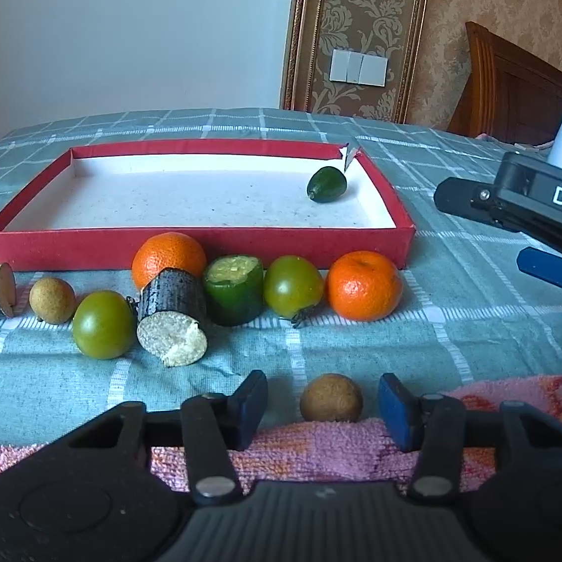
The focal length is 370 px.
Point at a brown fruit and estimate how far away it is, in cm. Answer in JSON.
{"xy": [331, 398], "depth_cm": 14.6}
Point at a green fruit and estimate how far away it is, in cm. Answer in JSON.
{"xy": [105, 322], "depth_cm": 15.2}
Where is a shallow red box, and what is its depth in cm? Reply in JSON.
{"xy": [237, 196], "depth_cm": 32.4}
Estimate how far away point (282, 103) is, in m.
0.84
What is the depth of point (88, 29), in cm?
56.3
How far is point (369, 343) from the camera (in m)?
0.20
